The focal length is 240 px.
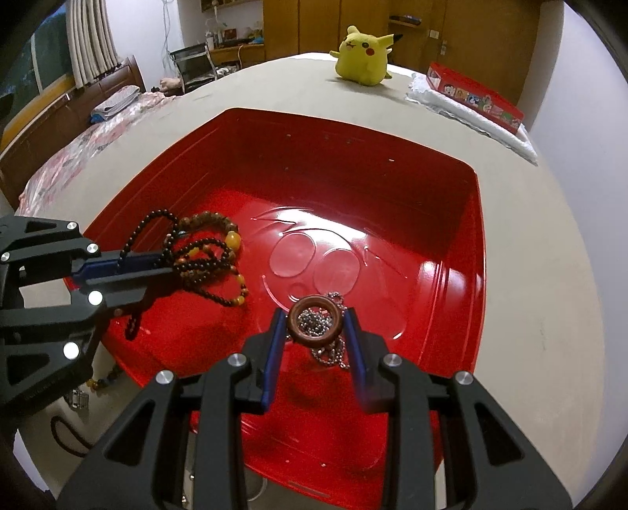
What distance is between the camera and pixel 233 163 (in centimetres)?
24.3

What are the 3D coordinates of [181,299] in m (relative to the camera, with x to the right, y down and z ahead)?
(-0.103, 0.033, 0.164)

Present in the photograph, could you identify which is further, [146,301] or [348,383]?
[348,383]

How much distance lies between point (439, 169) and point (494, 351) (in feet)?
0.51

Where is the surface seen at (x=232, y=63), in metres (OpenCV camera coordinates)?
(-0.836, -1.973, 1.749)

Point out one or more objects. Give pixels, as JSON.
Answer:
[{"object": "silver ball chain", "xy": [334, 353]}, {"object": "brown ring", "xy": [314, 320]}]

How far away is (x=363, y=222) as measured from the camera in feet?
0.68

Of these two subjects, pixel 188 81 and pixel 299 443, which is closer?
pixel 299 443

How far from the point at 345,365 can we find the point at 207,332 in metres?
0.10

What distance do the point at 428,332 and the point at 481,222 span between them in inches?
3.28

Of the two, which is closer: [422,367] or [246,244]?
[422,367]

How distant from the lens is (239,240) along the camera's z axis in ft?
0.61

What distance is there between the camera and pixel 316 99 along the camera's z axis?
1.261ft

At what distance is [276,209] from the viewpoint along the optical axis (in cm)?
21.6

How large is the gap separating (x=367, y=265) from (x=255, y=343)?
0.383 ft

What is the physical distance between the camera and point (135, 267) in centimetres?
9.8

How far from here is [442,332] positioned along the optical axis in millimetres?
131

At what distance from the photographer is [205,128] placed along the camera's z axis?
0.640ft
